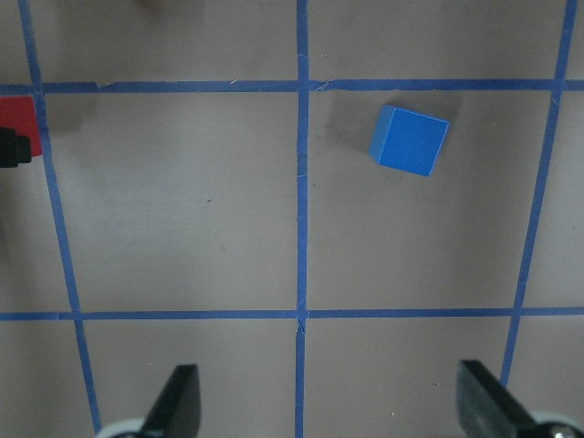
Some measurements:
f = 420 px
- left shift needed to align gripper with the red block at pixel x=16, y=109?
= Yes
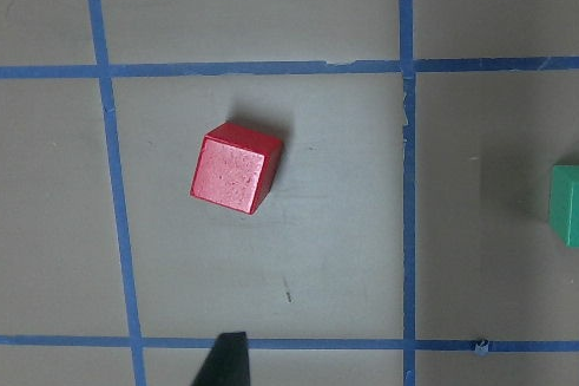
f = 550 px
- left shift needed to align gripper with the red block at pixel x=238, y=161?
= Yes
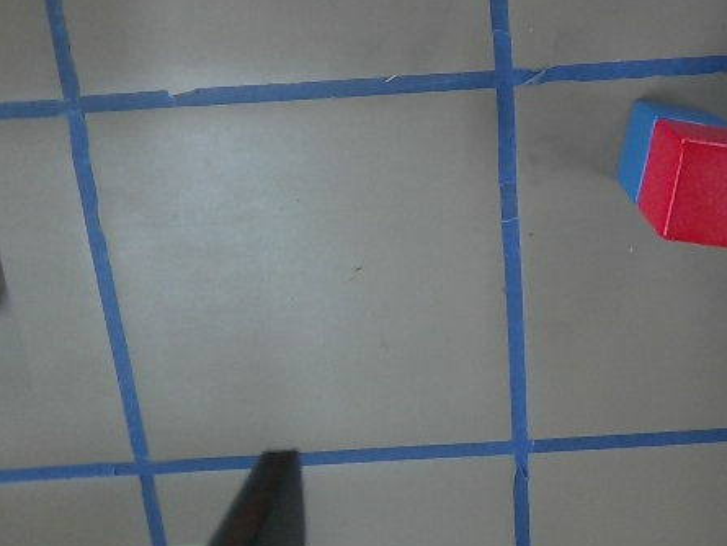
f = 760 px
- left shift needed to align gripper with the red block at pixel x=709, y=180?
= No
